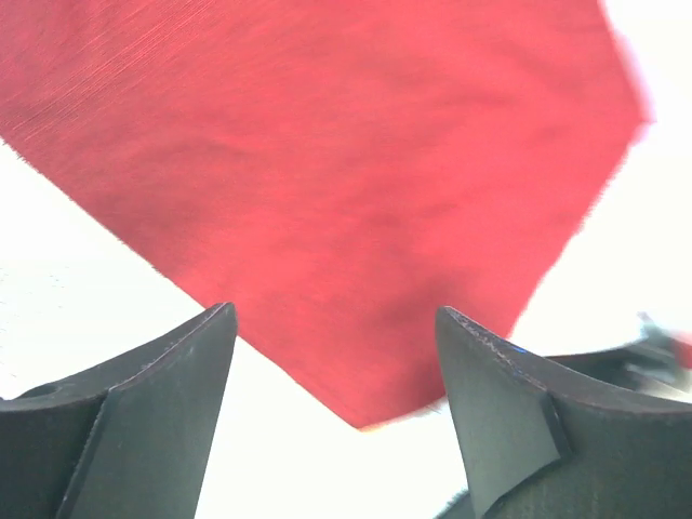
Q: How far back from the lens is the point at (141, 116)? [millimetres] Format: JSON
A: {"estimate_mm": 231}
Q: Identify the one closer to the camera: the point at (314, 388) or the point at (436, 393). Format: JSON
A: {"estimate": "point at (314, 388)"}
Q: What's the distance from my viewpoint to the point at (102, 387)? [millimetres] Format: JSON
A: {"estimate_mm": 76}
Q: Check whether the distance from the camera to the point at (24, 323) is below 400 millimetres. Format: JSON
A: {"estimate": true}
